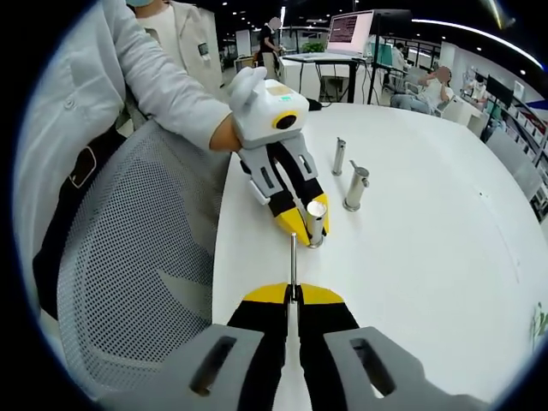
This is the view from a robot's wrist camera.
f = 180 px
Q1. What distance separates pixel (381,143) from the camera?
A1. roughly 36.8 cm

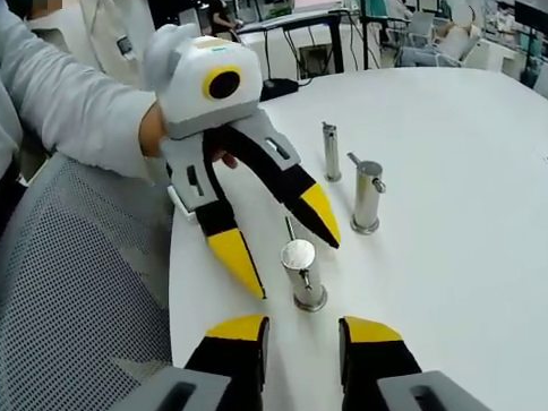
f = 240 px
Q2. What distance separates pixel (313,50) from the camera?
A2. roughly 220.9 cm

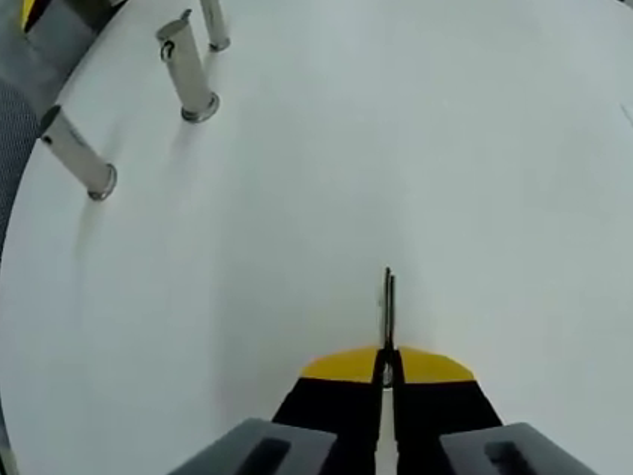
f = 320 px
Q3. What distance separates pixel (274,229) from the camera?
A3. roughly 15.6 cm

